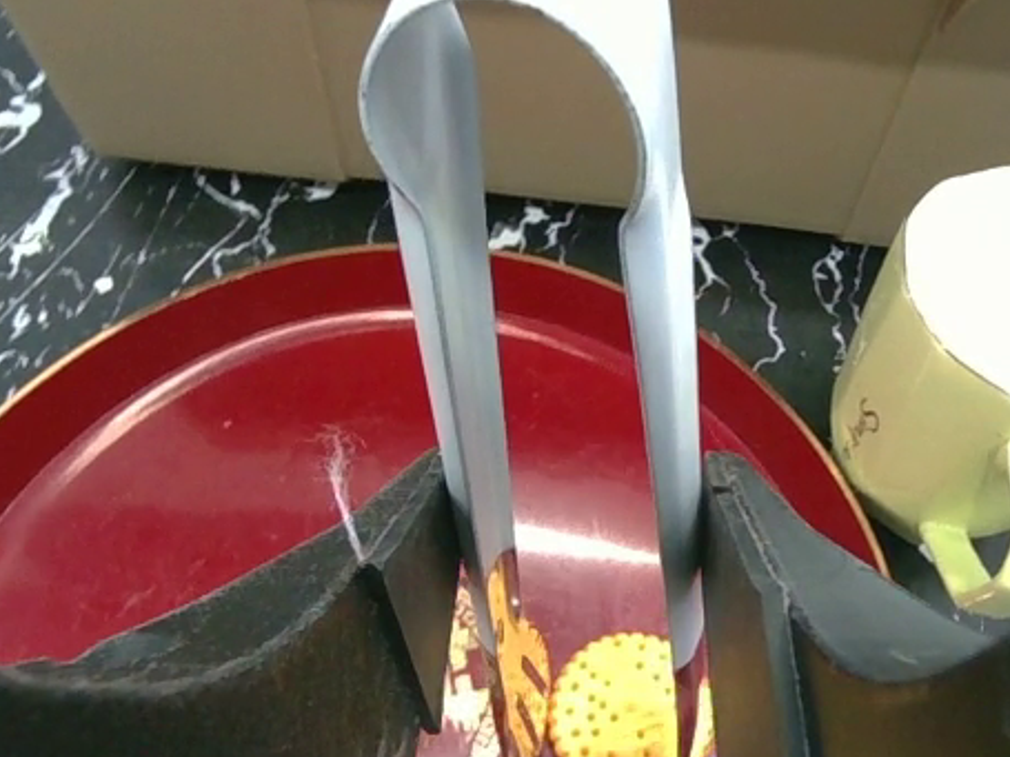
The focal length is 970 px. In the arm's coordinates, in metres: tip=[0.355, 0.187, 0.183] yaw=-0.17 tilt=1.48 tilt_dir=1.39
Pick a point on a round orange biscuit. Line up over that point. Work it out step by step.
Round orange biscuit: pixel (611, 695)
Where the gripper would land: (579, 474)
Gap right in the picture ≈ 0.014 m
Gap up in the picture ≈ 0.009 m (measured in the arm's xy plane; from this camera angle, the point appears below the landing spot)
Picture right, in the arm's axes = (cos(yaw), sin(yaw)) = (cos(-0.17), sin(-0.17)) = (0.986, -0.169)
Picture up, in the arm's axes = (-sin(yaw), cos(yaw)) = (0.169, 0.986)
Move = gap right × picture right + gap up × picture up = 0.014 × (0.986, -0.169) + 0.009 × (0.169, 0.986) = (0.015, 0.007) m
Goal = tip + move = (0.355, 0.187) + (0.015, 0.007) = (0.370, 0.194) m
Length of the move = √(0.015² + 0.007²) = 0.017 m
Lined up already (within 0.02 m)? 0.017 < 0.02, so yes
